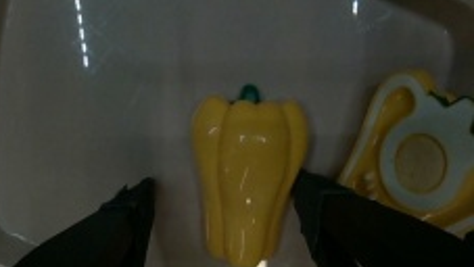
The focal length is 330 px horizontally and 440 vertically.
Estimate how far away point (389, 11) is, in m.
0.140
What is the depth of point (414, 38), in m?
0.142
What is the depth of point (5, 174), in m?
0.168
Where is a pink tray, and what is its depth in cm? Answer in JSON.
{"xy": [128, 71], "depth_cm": 15.6}
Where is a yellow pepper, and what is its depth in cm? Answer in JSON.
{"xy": [249, 172], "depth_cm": 14.0}
